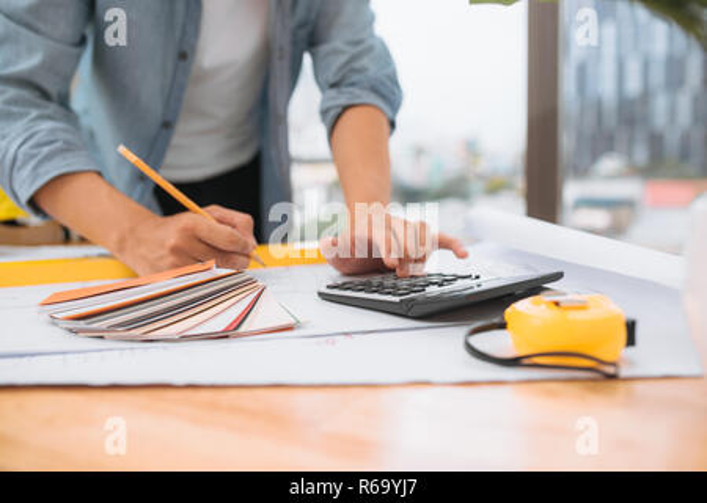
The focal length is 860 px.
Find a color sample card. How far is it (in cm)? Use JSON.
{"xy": [172, 307], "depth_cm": 64.9}
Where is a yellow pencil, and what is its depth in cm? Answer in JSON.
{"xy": [170, 187], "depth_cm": 78.3}
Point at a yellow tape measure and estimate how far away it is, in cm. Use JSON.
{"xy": [561, 334], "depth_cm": 53.0}
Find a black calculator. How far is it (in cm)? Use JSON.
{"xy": [429, 290], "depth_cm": 66.5}
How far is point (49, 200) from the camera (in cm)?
87.3
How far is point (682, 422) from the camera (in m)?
0.48
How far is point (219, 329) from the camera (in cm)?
60.9
